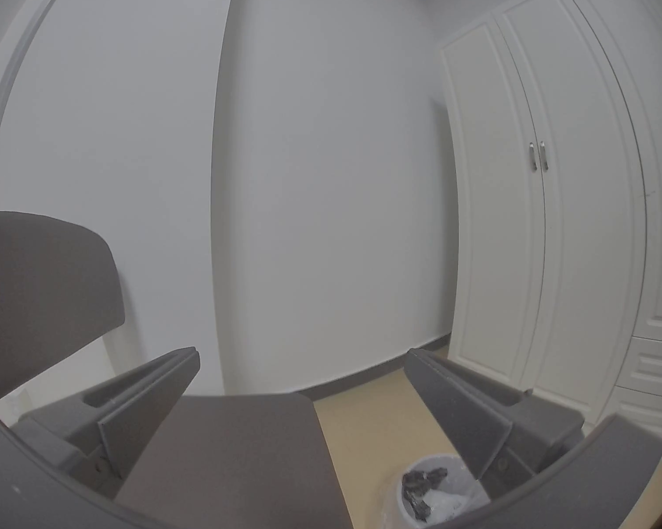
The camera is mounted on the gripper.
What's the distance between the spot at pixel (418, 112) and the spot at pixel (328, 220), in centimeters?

88.9

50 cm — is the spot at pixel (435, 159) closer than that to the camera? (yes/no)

No

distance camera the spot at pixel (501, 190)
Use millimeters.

813

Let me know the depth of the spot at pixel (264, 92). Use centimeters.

69.5

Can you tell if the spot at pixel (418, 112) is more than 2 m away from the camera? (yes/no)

No

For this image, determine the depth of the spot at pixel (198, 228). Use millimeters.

427

